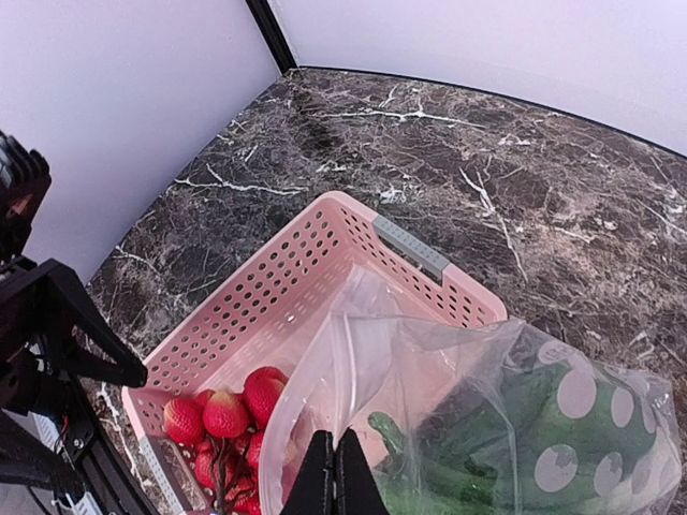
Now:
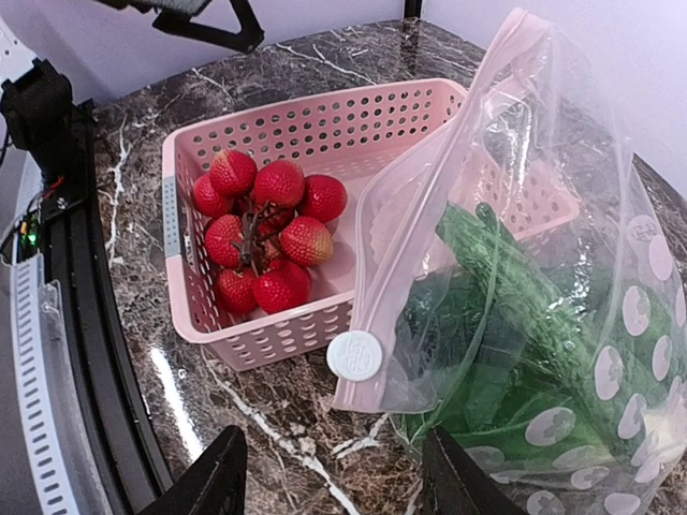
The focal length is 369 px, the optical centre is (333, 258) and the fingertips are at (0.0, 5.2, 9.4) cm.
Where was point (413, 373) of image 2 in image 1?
out of view
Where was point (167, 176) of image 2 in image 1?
[140, 437]
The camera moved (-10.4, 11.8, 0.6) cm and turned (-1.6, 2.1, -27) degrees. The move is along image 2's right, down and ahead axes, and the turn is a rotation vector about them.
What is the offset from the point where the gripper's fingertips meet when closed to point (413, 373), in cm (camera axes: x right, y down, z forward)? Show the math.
In image 1: out of view, so can't triangulate
Estimated depth ≈ 13.1 cm
Right of the camera ≈ 3.0 cm
Down from the camera ≈ 4.3 cm
Offset = (right, down, depth) - fingertips = (3.0, 4.3, 13.1) - (0.0, 5.2, 9.4) = (3.0, -0.9, 3.7) cm
Between the fingers? no
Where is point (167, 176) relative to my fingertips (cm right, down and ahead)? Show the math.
In image 1: (140, 437)
Lens distortion: too large to triangulate
Estimated depth ≈ 25.9 cm
Right of the camera ≈ -12.7 cm
Down from the camera ≈ -6.3 cm
Offset = (right, down, depth) - fingertips = (-12.7, -6.3, 25.9) - (0.0, 5.2, 9.4) = (-12.7, -11.5, 16.5) cm
Between the fingers? no
